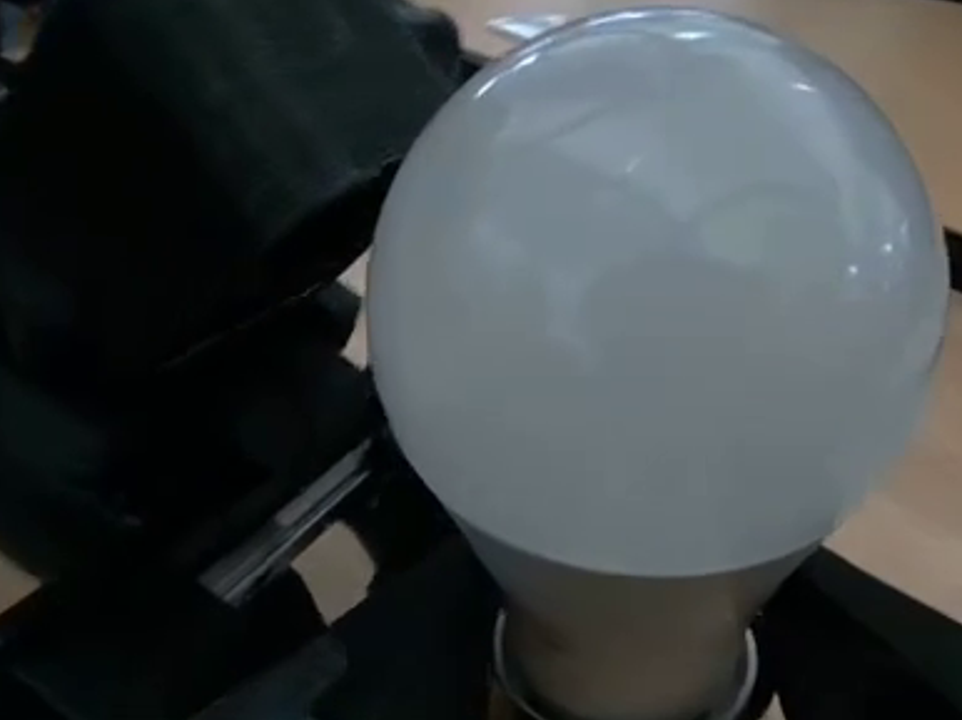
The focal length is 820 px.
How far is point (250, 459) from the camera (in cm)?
12.2
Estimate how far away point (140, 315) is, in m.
0.11
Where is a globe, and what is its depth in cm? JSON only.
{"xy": [659, 287], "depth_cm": 6.3}
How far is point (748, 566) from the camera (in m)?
0.07
